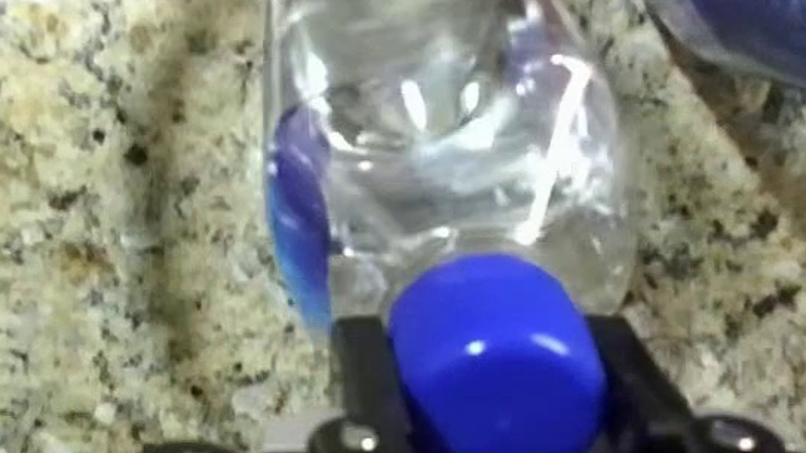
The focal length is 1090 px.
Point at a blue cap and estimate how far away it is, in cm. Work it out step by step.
Location: (495, 351)
Endpoints: (403, 393), (594, 347)
Size in pixels = sqrt((594 - 403)**2 + (393 - 347)**2) = 196 px
Actual size ~ 2.7 cm
Depth = focal length * actual size / size in pixels = 1090 * 2.7 / 196 = 15.0 cm
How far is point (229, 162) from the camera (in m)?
0.32
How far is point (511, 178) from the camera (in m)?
0.18
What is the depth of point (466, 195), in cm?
18.1
